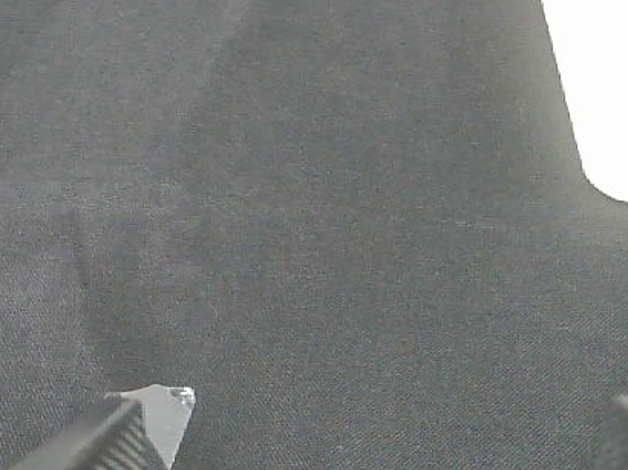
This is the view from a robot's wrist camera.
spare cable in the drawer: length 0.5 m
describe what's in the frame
A wrist-camera view of a wrinkled dark grey cloth, with a bright white rounded-corner object at the upper right and gripper fingers at the bottom corners, plus a small pale grey piece by the left one.

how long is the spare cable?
0.5 m

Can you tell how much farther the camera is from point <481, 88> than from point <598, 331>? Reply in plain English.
Looks like 5.4 inches.

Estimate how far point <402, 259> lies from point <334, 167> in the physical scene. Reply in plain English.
Roughly 3.4 inches in a straight line.

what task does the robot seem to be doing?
No clear task is visible; the gripper is just over a mostly empty cloth.

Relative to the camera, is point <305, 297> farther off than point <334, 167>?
No

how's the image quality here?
a bit grainy, with a blown-out white area

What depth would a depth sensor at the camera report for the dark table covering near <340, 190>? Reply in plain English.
It's about 19.2 inches away.

